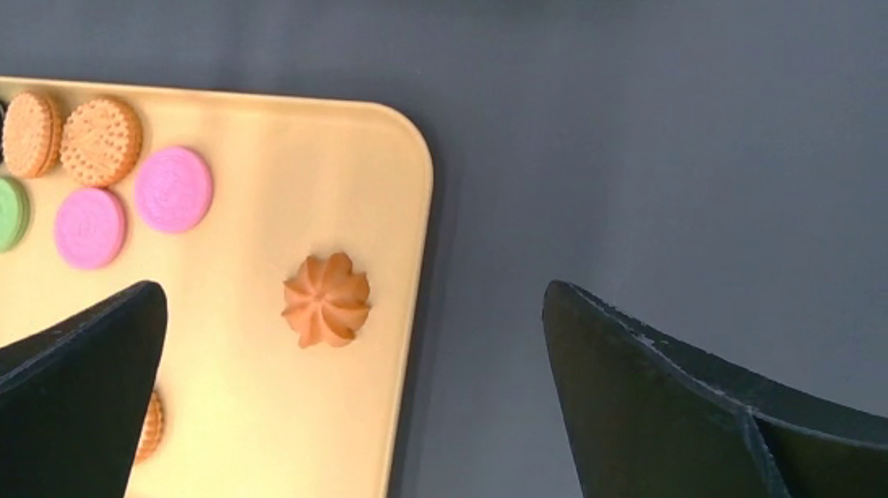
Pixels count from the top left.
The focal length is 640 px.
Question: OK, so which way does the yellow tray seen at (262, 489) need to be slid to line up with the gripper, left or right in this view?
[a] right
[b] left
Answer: a

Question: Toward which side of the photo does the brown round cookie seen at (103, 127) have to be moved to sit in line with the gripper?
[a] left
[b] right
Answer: b

